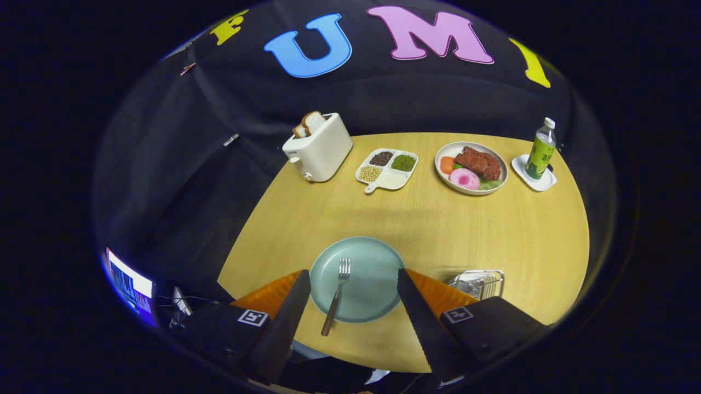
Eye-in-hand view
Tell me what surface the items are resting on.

They are on a light wooden table.

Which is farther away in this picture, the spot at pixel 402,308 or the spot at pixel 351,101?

spot at pixel 351,101

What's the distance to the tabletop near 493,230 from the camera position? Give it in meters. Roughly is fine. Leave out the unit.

0.28

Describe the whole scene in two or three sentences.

A light wooden table holds a white toaster with bread, a divided dish of beans or grains, a plate of food, a bottle with a green label on a small white dish, and a teal plate with a fork. A wire rack sits near the right gripper finger, and the two gripper fingers with orange parts reach in from the bottom. Behind the table is a dark cloth backdrop with large colorful letters on it.

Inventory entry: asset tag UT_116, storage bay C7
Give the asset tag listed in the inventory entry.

The asset tag is UT_116.

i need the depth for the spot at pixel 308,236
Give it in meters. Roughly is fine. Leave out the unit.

0.44

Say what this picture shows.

It shows a robot gripper's fisheye view of a table set with a toaster, dishes of food, a bottle, and a plate with a fork, in front of a dark backdrop.

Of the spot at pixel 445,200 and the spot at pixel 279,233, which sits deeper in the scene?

spot at pixel 279,233

